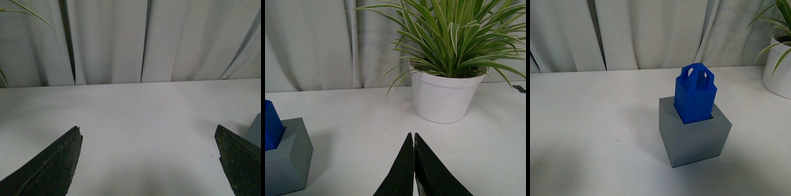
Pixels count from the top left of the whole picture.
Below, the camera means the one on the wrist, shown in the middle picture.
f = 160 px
Is the spot at pixel (336, 76) nearer than 30cm to the camera or not? -> Nope
For this image, determine the depth of the spot at pixel (437, 9). I need it in centimeters. -> 27.9
Find the distance between the spot at pixel (362, 184) and the camera. I need it in centimeters. -> 26.8
From this vantage point, how far off is the spot at pixel (441, 145)? I need it in centimeters. -> 34.5
The spot at pixel (487, 120) — depth? I need it in centimeters. -> 42.2
Is the spot at pixel (292, 120) more remote from the camera than the spot at pixel (379, 72)? -> Nope
